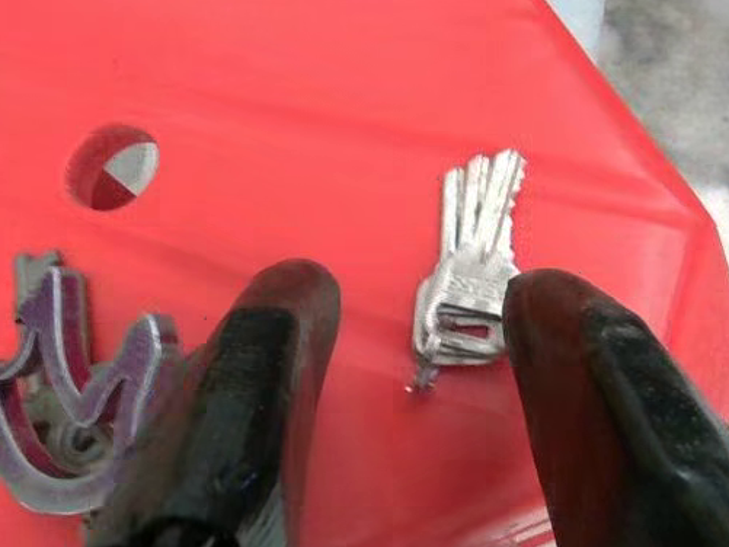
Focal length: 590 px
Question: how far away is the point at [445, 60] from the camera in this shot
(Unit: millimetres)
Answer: around 150 mm

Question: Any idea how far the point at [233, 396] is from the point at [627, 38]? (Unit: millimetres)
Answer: around 699 mm

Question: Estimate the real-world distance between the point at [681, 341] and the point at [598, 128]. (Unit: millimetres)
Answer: around 51 mm

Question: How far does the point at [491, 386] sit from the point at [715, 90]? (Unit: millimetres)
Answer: around 605 mm

